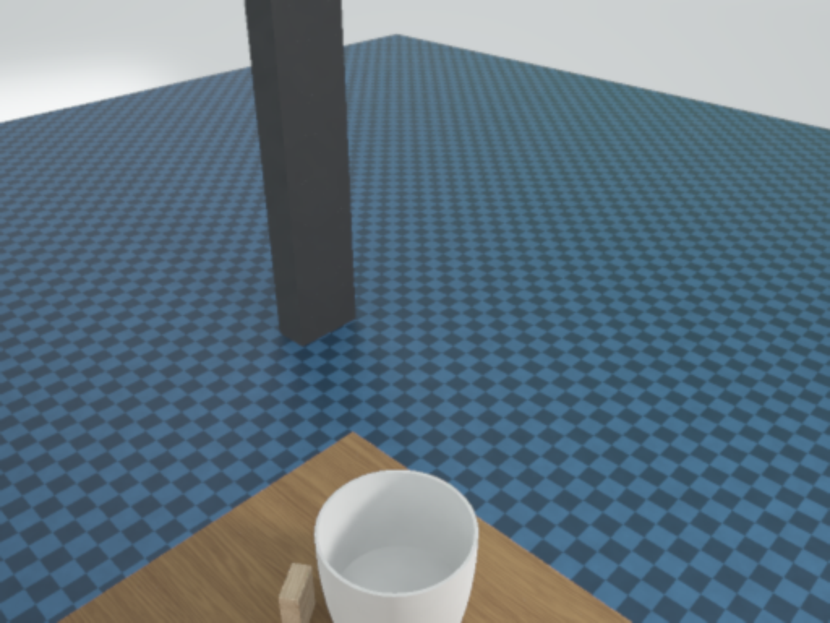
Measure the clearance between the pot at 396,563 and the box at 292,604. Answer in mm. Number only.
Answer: 9
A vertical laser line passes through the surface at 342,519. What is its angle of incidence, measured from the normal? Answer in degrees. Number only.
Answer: 87
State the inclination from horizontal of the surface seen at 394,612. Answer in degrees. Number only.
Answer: 89
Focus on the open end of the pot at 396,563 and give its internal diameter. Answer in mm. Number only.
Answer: 153
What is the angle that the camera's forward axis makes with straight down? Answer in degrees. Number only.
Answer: 58
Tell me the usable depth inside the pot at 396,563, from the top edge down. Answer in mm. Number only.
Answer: 105
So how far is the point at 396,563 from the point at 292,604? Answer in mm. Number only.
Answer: 140
